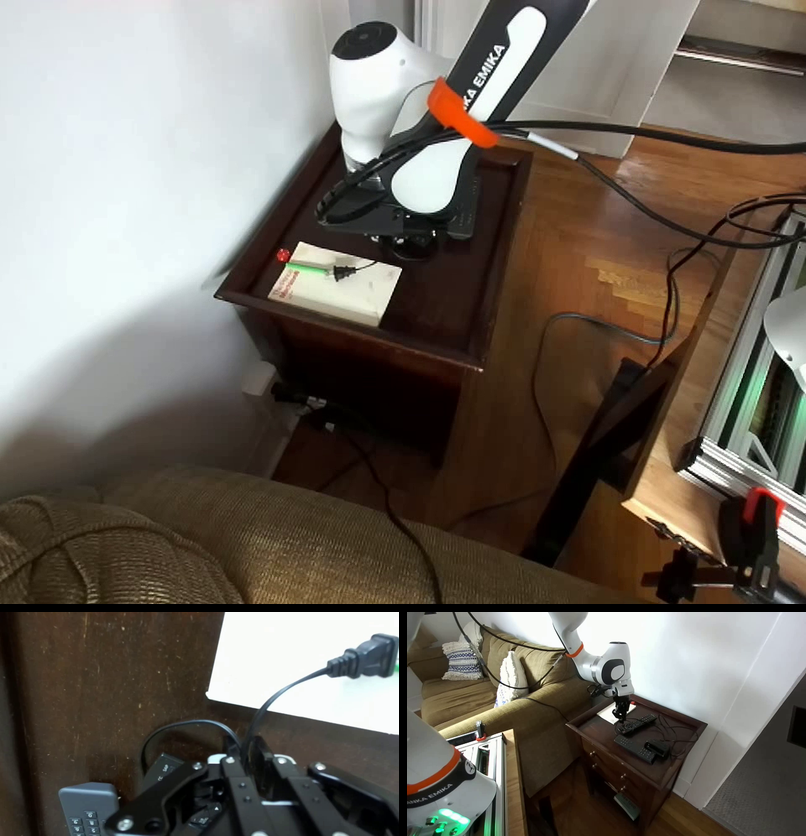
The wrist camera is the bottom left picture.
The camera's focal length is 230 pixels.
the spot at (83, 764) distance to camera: 0.201 meters
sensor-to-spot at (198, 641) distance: 0.158 meters
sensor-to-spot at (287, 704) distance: 0.174 meters
